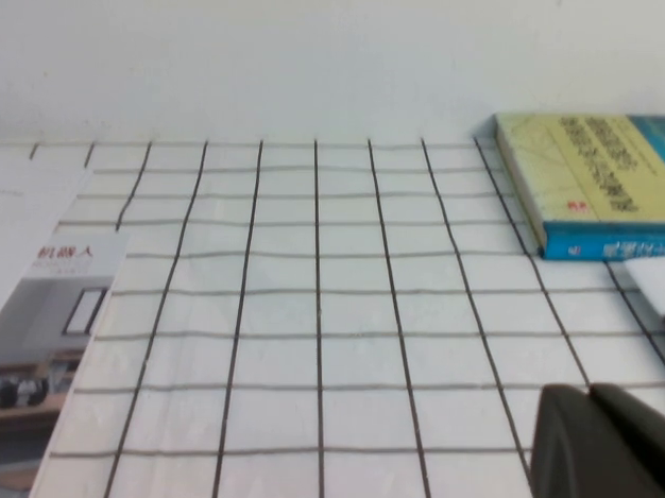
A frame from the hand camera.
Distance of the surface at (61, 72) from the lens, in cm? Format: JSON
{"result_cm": 53.3}

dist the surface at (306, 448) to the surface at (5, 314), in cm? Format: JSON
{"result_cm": 19.9}

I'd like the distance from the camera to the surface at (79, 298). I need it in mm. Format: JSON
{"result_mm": 393}

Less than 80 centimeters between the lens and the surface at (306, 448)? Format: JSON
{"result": true}

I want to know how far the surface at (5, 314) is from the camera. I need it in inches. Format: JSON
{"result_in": 14.9}

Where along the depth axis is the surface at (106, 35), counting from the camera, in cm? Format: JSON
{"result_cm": 51.8}

